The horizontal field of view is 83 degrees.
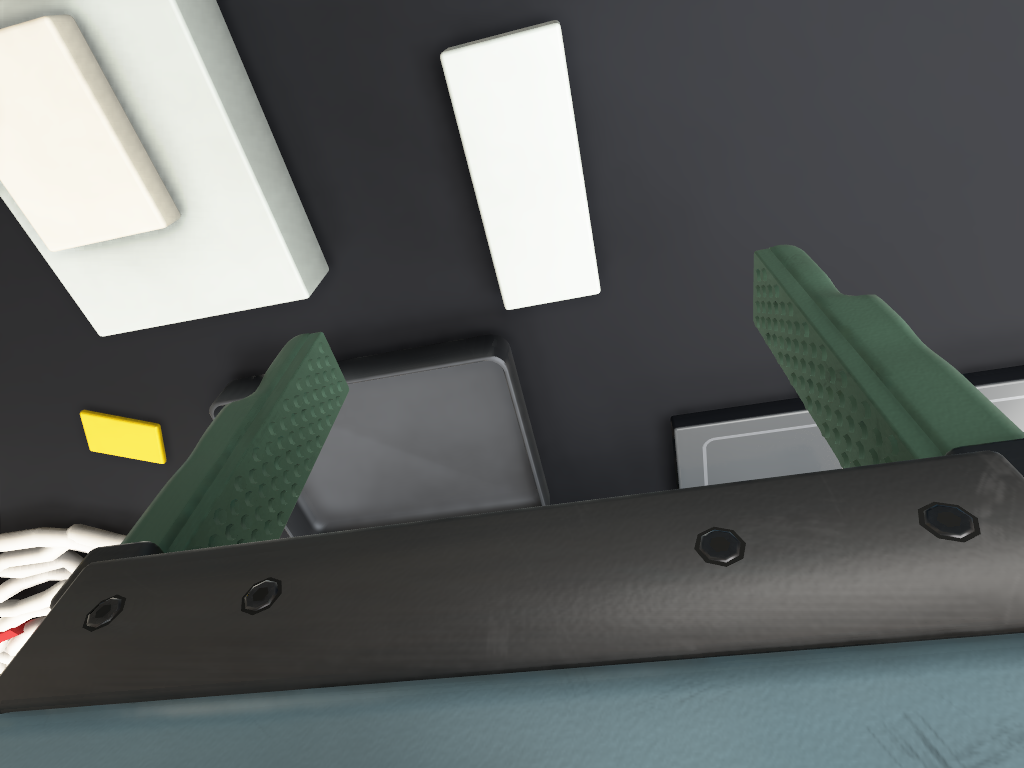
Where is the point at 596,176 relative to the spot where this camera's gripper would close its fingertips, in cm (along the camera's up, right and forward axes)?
(8.5, 3.5, 12.7)

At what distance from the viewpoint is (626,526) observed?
0.204 ft

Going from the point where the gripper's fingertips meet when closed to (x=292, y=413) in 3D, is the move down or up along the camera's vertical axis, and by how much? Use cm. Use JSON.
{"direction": "down", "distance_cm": 2.2}

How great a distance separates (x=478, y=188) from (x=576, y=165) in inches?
1.78

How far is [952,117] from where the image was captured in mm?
257

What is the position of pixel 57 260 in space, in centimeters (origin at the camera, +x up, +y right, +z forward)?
(5.9, -21.9, 27.9)

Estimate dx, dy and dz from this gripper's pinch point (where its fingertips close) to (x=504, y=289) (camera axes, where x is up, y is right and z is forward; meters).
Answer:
(0.033, -0.009, 0.141)

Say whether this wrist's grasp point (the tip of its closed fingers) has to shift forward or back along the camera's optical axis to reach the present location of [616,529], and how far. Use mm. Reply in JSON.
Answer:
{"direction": "back", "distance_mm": 90}

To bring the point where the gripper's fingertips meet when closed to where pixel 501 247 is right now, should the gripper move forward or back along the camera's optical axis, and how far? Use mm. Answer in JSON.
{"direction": "forward", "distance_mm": 128}

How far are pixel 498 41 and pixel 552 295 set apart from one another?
11.4 cm

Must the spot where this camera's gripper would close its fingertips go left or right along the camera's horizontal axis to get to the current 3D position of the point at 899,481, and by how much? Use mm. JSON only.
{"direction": "right", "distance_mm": 34}

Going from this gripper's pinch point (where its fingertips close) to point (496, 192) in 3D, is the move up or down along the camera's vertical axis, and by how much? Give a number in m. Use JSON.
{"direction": "up", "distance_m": 0.073}

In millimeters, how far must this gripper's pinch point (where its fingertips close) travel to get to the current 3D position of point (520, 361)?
189

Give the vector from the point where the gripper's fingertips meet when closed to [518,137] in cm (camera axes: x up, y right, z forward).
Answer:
(9.2, -0.3, 9.9)

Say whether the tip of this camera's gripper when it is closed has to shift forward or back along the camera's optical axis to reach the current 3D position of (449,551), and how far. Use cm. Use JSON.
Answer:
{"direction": "back", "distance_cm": 8.7}

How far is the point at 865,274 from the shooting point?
301 millimetres

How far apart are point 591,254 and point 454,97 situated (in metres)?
0.09

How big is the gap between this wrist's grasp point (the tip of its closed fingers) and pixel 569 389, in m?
0.20

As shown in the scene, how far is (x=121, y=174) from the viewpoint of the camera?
238mm

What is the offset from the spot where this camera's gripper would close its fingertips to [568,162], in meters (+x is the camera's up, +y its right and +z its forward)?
(0.083, 0.020, 0.104)
